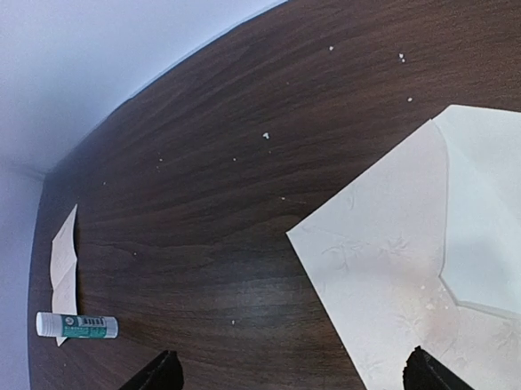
Operator: If the image were wrongly displayed as its mirror image, which way would one look from the envelope at (436, 253) to find the glue stick at (50, 324), left or right?
Robot: right
Operator: Were this image turned on its side counterclockwise, would the envelope at (436, 253) be shown below or above the glue stick at (50, 324)?
Robot: above
Operator: In a nearest-first ordering of the glue stick at (50, 324) and the envelope at (436, 253) by distance from the camera, would placing the envelope at (436, 253) first be wrong or correct?
Robot: correct
